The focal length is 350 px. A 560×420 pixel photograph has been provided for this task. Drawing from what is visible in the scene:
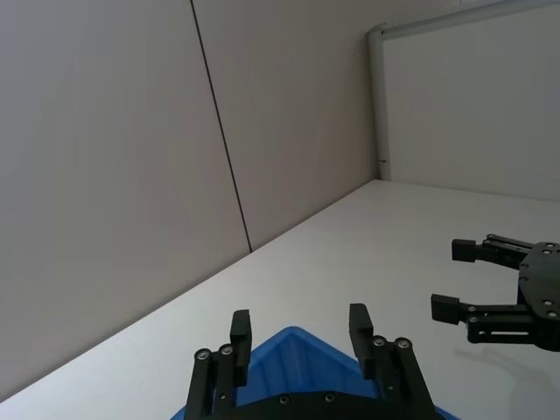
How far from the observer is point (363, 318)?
0.169 m

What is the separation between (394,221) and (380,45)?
391 millimetres

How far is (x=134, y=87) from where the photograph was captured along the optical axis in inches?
17.97

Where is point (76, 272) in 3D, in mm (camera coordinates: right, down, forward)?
(-264, 87, 440)

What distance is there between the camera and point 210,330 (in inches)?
18.13

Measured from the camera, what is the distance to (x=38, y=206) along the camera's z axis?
40.0 centimetres

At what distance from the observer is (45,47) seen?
0.384 meters

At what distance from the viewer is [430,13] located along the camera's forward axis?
25.79 inches

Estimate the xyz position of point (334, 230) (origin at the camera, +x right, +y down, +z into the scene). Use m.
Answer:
(0.103, 0.050, 0.672)

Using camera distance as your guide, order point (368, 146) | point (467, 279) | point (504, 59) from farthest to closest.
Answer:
1. point (368, 146)
2. point (504, 59)
3. point (467, 279)

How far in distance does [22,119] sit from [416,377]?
44.8 centimetres

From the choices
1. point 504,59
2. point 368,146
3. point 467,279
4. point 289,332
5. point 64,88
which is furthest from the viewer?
point 368,146

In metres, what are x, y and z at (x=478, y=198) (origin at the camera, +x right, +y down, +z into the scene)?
(0.403, -0.014, 0.702)

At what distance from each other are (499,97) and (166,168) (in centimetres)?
60.5

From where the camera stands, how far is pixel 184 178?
0.530 metres

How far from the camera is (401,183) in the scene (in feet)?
2.764

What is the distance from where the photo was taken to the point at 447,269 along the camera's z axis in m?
0.507

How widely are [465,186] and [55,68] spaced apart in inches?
29.56

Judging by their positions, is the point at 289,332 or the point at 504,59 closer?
the point at 289,332

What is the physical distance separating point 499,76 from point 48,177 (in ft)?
2.410

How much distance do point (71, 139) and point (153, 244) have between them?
0.180 m

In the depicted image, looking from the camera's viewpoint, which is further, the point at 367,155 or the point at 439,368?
the point at 367,155

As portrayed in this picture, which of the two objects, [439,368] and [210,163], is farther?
[210,163]
